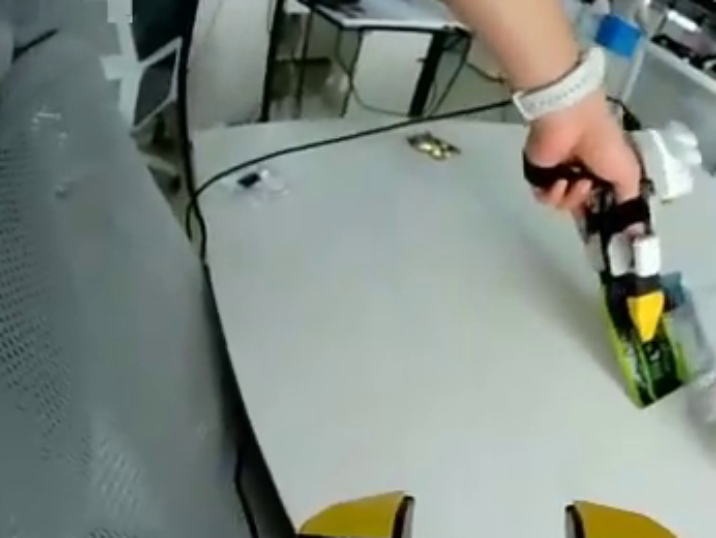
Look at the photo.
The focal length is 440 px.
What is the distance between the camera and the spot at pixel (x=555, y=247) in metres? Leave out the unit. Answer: 0.44
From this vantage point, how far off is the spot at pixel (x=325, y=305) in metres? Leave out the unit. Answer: 0.33
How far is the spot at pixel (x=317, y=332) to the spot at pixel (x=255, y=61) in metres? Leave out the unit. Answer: 1.64
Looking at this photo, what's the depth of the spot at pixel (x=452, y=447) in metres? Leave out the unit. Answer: 0.26
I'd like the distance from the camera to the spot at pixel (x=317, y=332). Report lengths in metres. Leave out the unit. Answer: 0.31
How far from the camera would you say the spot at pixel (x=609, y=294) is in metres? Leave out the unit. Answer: 0.32
